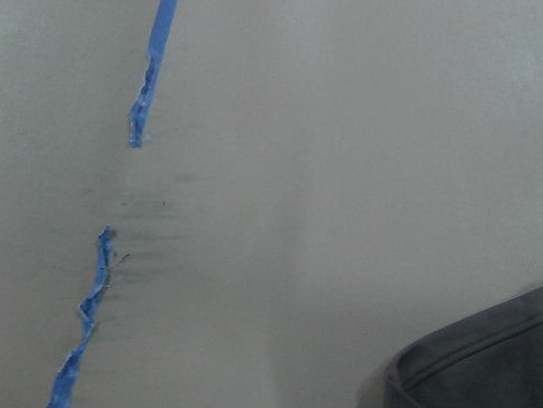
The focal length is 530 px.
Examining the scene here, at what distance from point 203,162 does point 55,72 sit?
101 millimetres

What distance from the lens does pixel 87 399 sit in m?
0.250

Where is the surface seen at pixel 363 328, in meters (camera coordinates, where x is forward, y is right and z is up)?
(0.252, 0.044, -0.059)

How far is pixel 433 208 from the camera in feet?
0.880

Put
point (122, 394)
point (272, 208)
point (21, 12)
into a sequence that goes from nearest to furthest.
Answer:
point (122, 394), point (272, 208), point (21, 12)

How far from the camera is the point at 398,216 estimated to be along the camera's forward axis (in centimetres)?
26.8

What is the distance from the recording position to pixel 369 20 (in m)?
0.305

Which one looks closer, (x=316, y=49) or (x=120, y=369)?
(x=120, y=369)

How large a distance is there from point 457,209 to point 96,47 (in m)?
0.219

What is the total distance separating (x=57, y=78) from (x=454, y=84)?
0.722 ft

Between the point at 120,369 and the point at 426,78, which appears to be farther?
the point at 426,78

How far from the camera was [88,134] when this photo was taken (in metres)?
0.292

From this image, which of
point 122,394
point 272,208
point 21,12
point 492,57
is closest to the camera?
point 122,394

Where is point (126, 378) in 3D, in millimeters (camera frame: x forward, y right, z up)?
(251, -67, -81)

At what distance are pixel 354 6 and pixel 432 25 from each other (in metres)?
0.047

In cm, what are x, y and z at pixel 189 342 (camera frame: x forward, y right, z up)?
(25.5, -3.8, -6.5)

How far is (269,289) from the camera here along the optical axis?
0.854 ft

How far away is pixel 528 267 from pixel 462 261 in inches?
1.29

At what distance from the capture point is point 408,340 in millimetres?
249

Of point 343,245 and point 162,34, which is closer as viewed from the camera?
point 343,245

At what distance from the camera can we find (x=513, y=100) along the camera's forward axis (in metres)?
0.284

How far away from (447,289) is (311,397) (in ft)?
0.272

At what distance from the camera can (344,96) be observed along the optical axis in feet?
0.954
